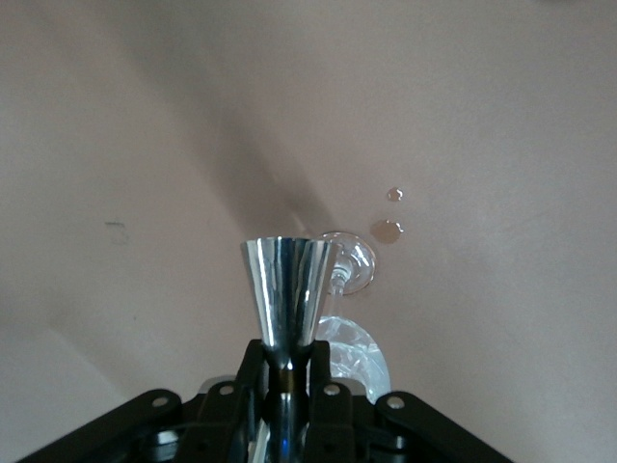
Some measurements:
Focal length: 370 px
**Question:** Does this frame include the silvery jigger? Reply YES or NO.
**Answer:** YES

